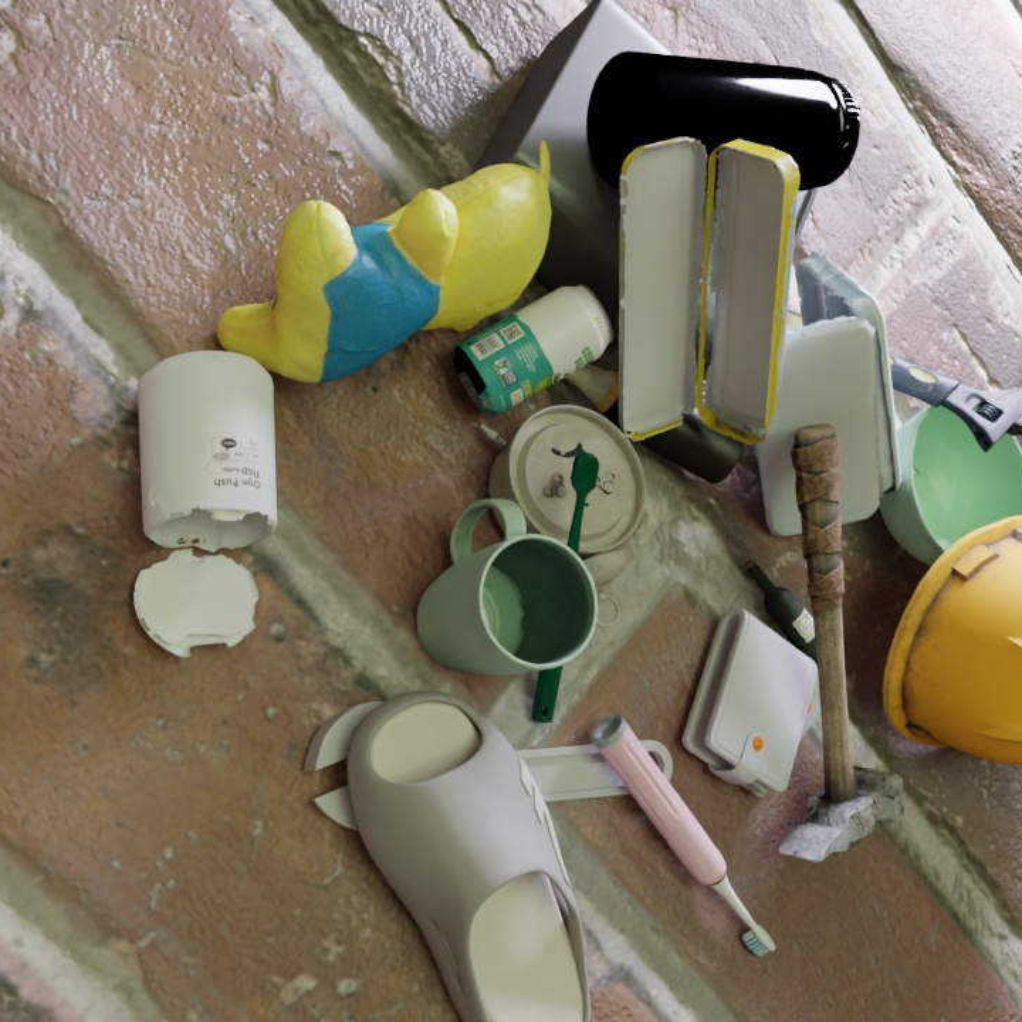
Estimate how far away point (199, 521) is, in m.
0.702
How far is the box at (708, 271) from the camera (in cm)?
85.9
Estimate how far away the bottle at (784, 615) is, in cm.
100.7
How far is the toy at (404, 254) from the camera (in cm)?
80.6
